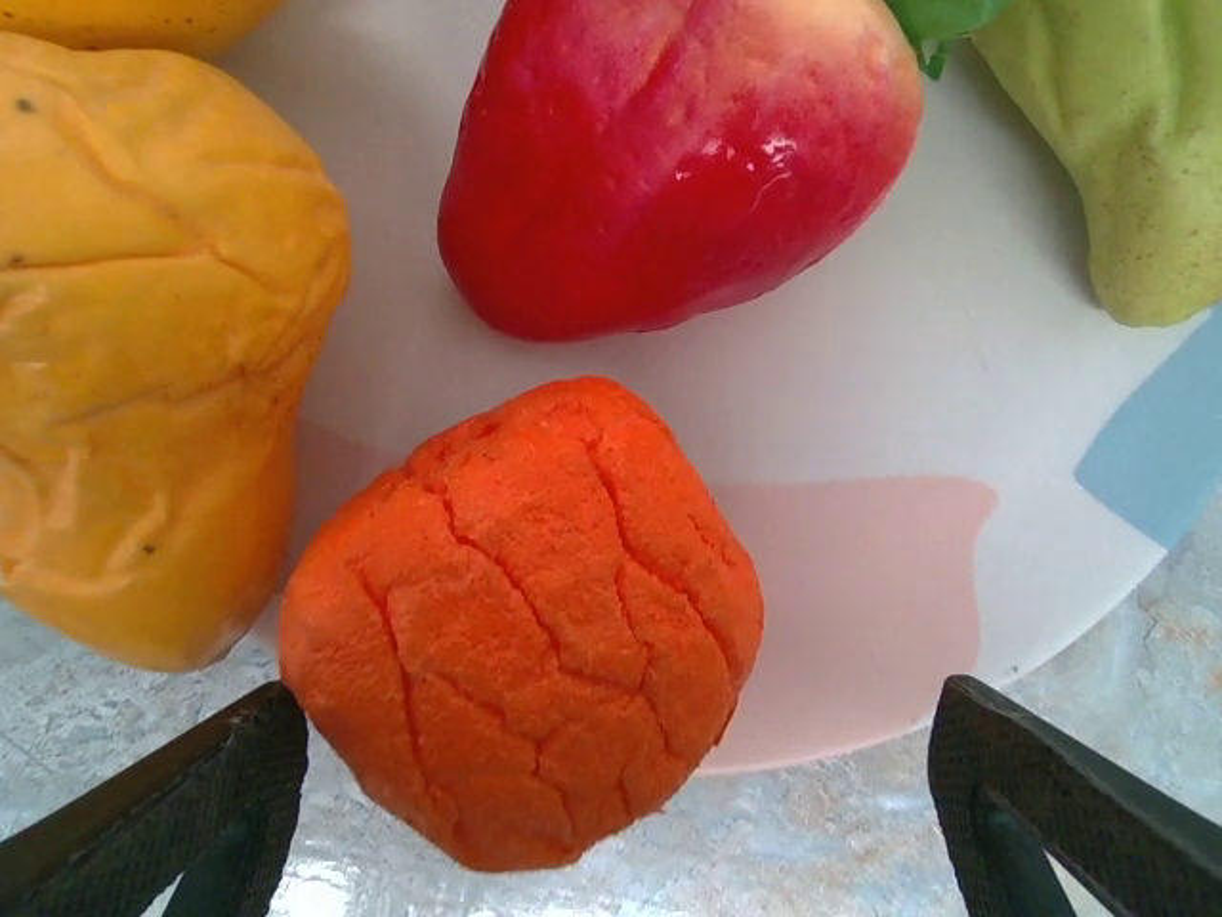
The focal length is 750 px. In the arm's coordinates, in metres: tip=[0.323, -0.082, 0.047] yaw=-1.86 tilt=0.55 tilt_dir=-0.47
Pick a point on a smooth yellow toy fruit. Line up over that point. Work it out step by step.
Smooth yellow toy fruit: pixel (176, 256)
Going straight down, the gripper lands at: (619, 719)
Offset right in the picture ≈ -0.048 m
Offset up in the picture ≈ 0.053 m
Picture right, in the arm's axes = (cos(yaw), sin(yaw)) = (cos(-1.86), sin(-1.86)) = (-0.285, -0.958)
Picture up, in the arm's axes = (-sin(yaw), cos(yaw)) = (0.958, -0.285)
Move = offset right · picture right + offset up · picture up = -0.048 · (-0.285, -0.958) + 0.053 · (0.958, -0.285) = (0.064, 0.031) m
Goal = tip + move = (0.323, -0.082) + (0.064, 0.031) = (0.387, -0.051) m
Distance to move = √(0.064² + 0.031²) = 0.071 m
Lined up before moving (within 0.02 m)? 0.071 ≥ 0.02, so no
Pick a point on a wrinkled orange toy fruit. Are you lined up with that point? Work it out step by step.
Wrinkled orange toy fruit: pixel (520, 625)
Going straight down, the gripper lands at: (619, 719)
Offset right in the picture ≈ -0.013 m
Offset up in the picture ≈ 0.014 m
Picture right, in the arm's axes = (cos(yaw), sin(yaw)) = (cos(-1.86), sin(-1.86)) = (-0.285, -0.958)
Picture up, in the arm's axes = (-sin(yaw), cos(yaw)) = (0.958, -0.285)
Move = offset right · picture right + offset up · picture up = -0.013 · (-0.285, -0.958) + 0.014 · (0.958, -0.285) = (0.017, 0.008) m
Goal = tip + move = (0.323, -0.082) + (0.017, 0.008) = (0.340, -0.074) m
Distance to move = √(0.017² + 0.008²) = 0.019 m
Lined up (within 0.02 m)? 0.019 < 0.02, so yes
